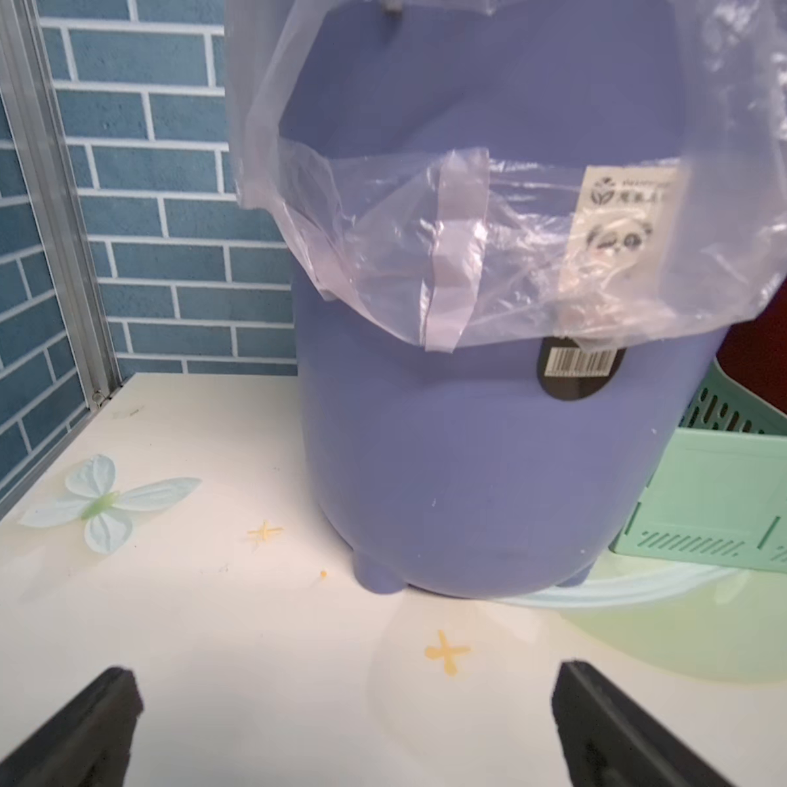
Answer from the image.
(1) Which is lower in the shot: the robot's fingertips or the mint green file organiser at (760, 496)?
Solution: The robot's fingertips are lower in the shot.
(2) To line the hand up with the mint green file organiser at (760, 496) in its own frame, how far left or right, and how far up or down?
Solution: Go 0.215 m right and 0.056 m down.
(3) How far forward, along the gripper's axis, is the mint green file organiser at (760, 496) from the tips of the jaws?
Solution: Looks like 0.123 m.
